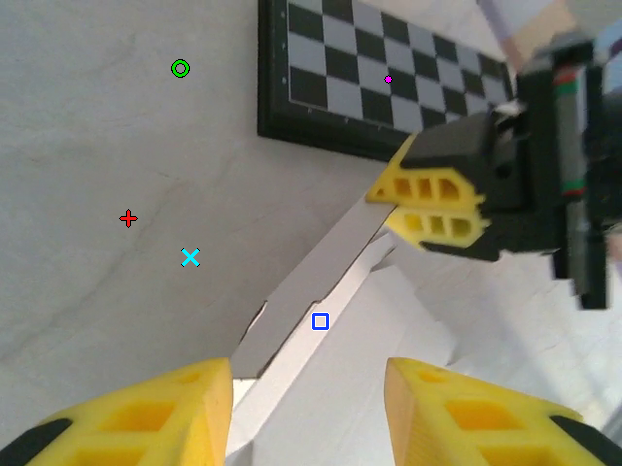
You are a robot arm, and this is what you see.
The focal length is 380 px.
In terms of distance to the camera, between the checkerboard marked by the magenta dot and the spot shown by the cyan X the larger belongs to the checkerboard marked by the magenta dot.
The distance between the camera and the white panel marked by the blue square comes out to 33.8cm.
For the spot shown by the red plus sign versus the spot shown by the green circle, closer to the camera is the spot shown by the red plus sign.
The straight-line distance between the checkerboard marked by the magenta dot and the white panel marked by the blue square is 27.1cm.
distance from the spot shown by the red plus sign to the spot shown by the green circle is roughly 15.7cm
